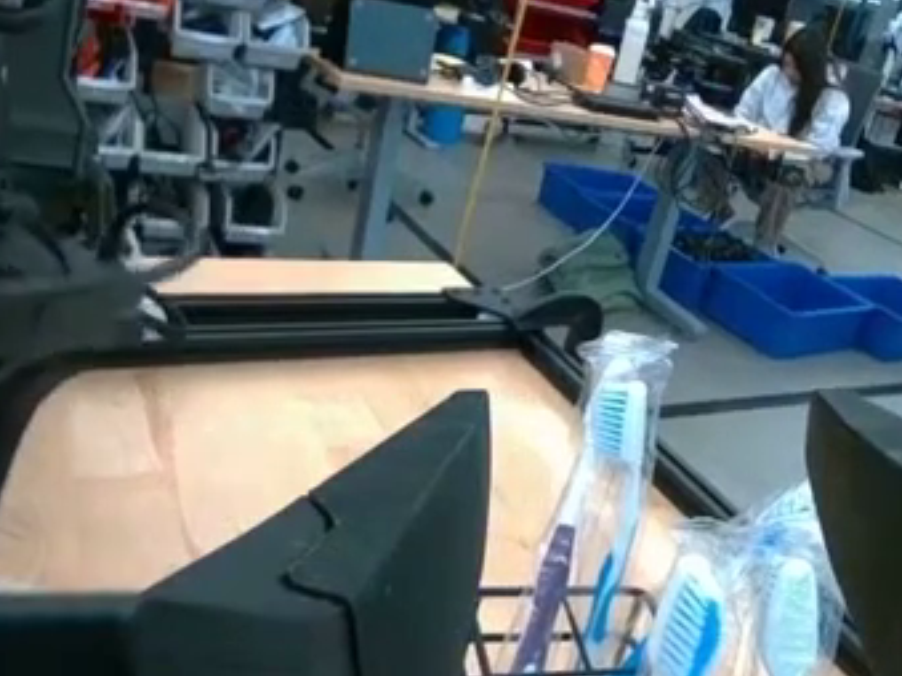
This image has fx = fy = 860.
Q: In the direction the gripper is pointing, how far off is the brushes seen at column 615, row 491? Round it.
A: 15 centimetres
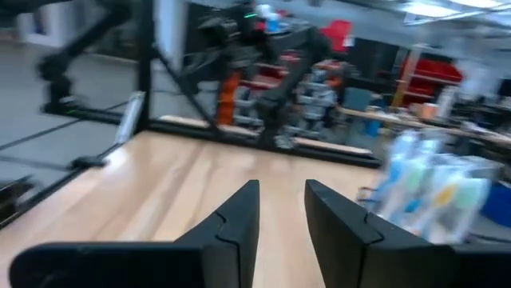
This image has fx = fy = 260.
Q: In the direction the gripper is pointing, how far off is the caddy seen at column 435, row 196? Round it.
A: 10 centimetres
